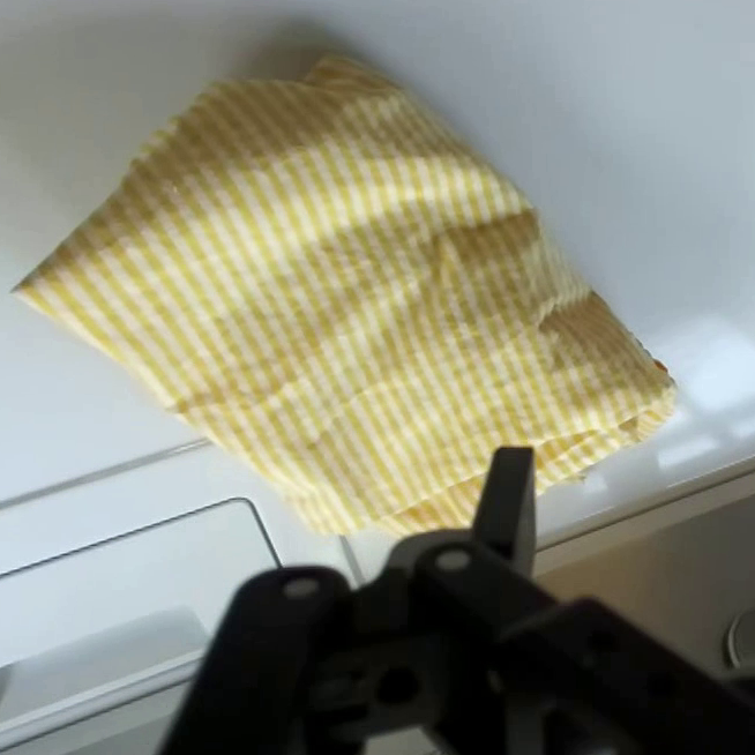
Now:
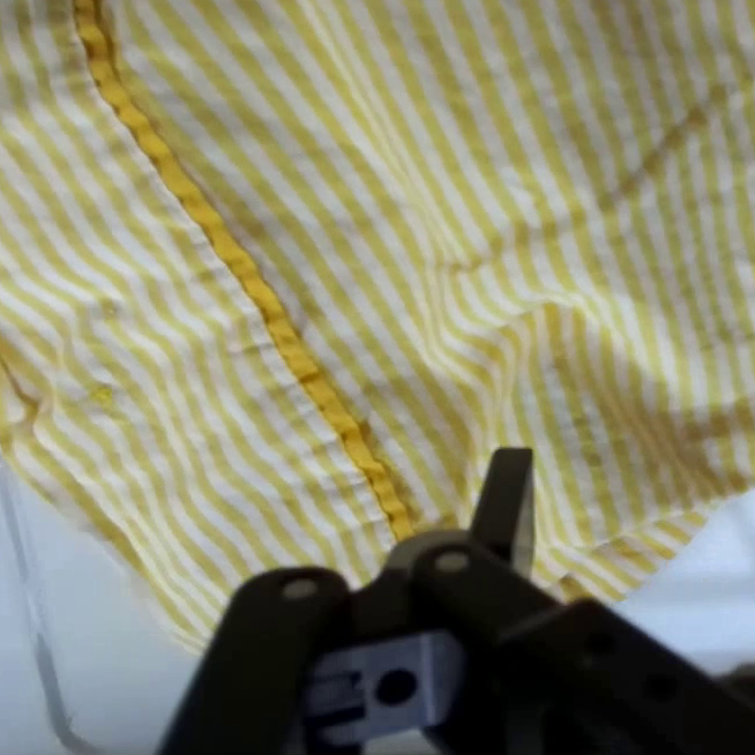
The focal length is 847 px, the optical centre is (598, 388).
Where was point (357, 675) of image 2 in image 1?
on the gripper
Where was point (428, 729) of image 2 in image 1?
on the gripper
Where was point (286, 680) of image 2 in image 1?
on the gripper
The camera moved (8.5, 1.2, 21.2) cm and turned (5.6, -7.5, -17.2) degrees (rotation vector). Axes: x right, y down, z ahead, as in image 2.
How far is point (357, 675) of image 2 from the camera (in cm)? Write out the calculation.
Match in image 1: it moves with the camera, so can't triangulate
Estimated depth ≈ 11.1 cm
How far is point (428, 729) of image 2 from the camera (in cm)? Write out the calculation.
Match in image 1: it moves with the camera, so can't triangulate
Estimated depth ≈ 11.6 cm
